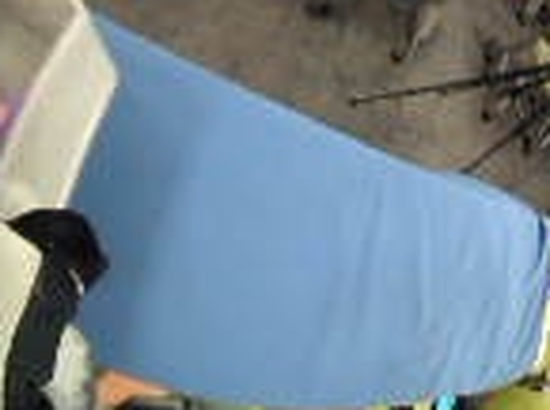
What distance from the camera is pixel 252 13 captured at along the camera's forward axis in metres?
1.123

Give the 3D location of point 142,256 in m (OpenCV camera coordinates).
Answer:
(-0.184, 0.076, 0.395)

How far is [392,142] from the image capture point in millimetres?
1241

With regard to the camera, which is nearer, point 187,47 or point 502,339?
point 502,339

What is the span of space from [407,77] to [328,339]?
52.32 inches

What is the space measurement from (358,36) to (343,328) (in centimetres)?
133.4

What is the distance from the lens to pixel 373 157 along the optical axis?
45.7cm

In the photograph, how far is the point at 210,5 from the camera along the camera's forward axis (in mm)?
1086

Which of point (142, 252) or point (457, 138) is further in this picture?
point (457, 138)

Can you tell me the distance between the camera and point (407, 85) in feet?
4.133

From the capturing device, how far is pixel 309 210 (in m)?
0.433

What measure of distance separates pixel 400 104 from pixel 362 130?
0.903 feet

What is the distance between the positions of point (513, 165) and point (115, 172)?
1.977 metres

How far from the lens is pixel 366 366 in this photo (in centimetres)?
44.7

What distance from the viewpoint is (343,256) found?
0.443m

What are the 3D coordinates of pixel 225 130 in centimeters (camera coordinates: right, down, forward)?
(-7.5, -10.6, 41.6)

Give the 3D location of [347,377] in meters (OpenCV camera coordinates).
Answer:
(0.103, 0.291, 0.440)

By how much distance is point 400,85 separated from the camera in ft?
4.105

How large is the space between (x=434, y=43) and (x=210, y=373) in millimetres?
1778

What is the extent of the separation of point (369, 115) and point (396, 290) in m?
0.975

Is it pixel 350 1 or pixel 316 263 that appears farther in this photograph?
pixel 350 1
